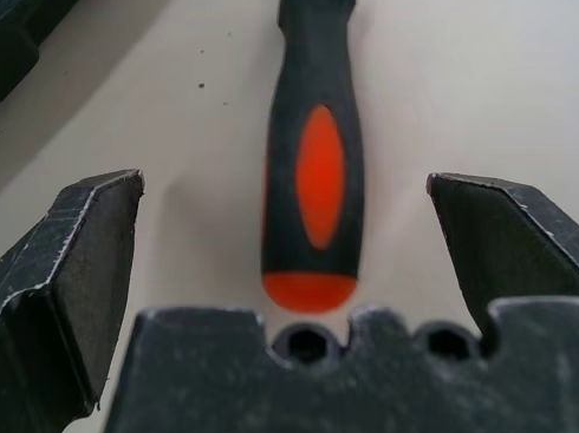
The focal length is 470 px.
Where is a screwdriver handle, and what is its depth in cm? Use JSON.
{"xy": [313, 157], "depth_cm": 11.3}
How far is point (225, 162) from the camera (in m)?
0.12
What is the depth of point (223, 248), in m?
0.11
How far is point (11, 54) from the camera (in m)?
0.11
